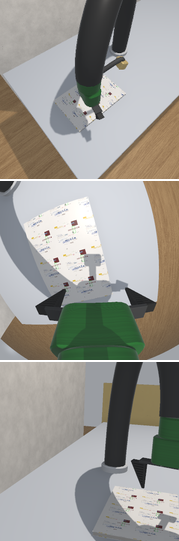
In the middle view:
**Question:** Give me the direct distance from the spot at pixel (147, 186) to the spot at pixel (15, 264). Give it in metres.
**Answer:** 1.156

**Question:** Give me the direct distance from the spot at pixel (39, 282) to the book near (69, 252). Give it in metres.
**Answer:** 0.134

**Question:** Give me the direct distance from the spot at pixel (31, 187) to the spot at pixel (95, 195). Give it in metres.
**Answer:** 0.177

